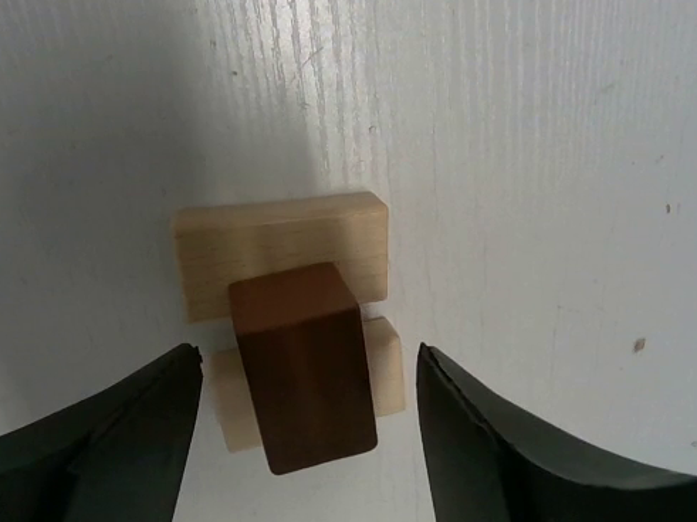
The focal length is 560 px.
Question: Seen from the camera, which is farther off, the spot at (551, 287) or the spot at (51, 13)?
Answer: spot at (551, 287)

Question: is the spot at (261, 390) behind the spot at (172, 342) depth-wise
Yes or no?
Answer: No

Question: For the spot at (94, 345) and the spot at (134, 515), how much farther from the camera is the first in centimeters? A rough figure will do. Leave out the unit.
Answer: 7

